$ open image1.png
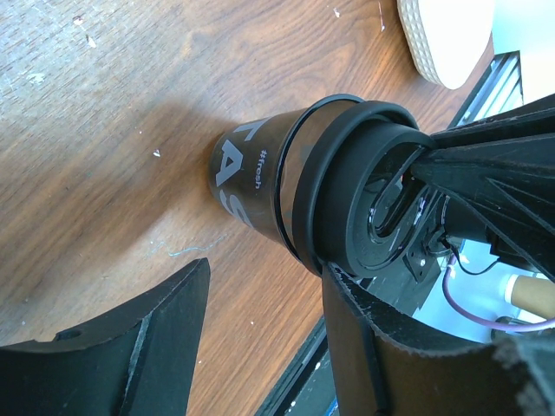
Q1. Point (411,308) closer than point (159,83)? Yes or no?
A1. no

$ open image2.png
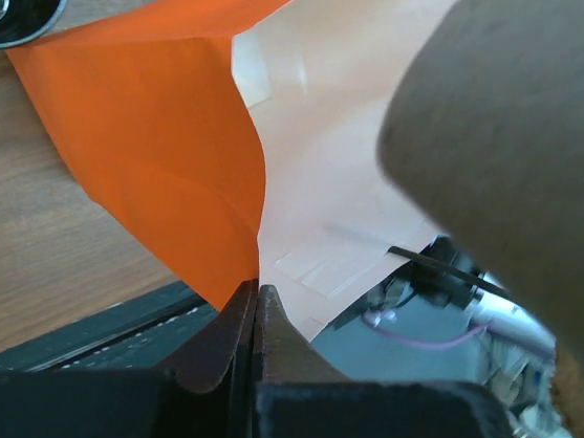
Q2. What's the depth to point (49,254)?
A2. Point (49,254) sits about 32.8 centimeters away.

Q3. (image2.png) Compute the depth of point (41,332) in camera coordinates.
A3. About 33.7 centimeters.

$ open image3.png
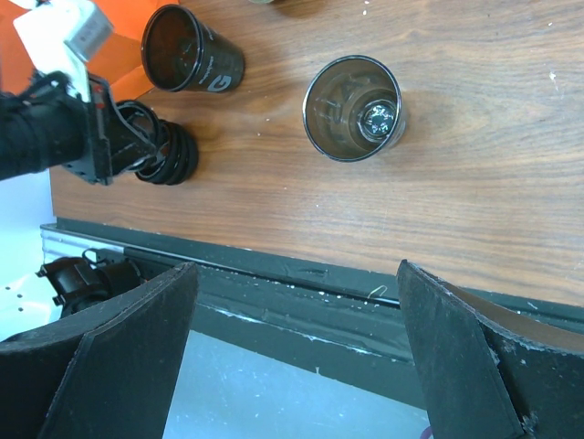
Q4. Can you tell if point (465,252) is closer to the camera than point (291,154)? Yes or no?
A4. yes

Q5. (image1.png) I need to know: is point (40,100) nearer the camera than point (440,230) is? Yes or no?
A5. yes

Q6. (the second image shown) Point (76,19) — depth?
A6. About 30.2 centimeters.

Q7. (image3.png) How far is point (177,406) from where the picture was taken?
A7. Roughly 61.0 centimeters from the viewpoint.

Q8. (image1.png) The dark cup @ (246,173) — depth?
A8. Somewhere near 17.1 centimeters.

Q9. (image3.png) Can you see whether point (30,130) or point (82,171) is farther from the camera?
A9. Point (82,171) is farther.

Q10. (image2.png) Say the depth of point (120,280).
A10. Approximately 37.1 centimeters.

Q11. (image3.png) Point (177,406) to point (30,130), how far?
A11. Roughly 50.5 centimeters.

